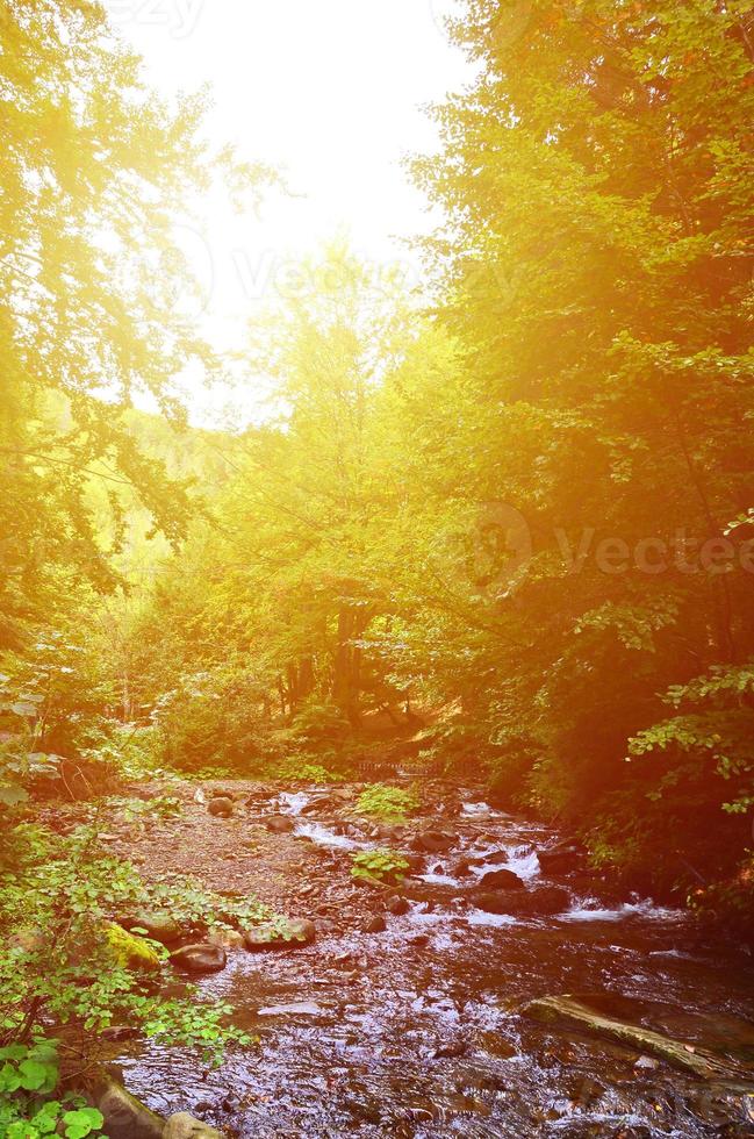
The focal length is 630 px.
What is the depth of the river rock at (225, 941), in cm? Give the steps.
Endpoints: (207, 941), (242, 941)
True size ≈ 34.9 cm
Apparent size = 242 - 207 = 35 px
Distance = focal length × true size / apparent size = 630 × 34.9 / 35 = 628.2 cm
